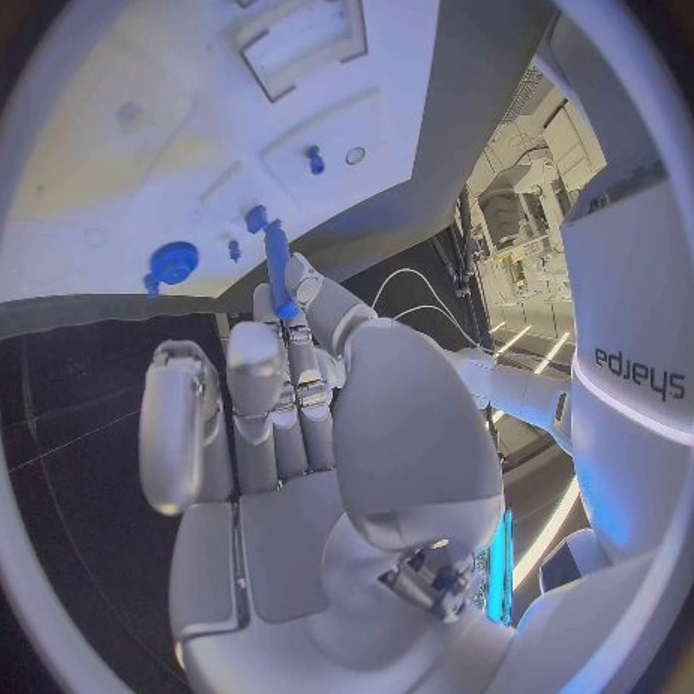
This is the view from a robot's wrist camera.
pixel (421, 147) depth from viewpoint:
21 cm
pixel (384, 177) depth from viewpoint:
25 cm
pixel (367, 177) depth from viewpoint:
23 cm
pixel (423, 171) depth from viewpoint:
26 cm
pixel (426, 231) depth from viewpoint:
56 cm
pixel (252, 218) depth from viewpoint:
19 cm
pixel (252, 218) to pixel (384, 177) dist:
18 cm
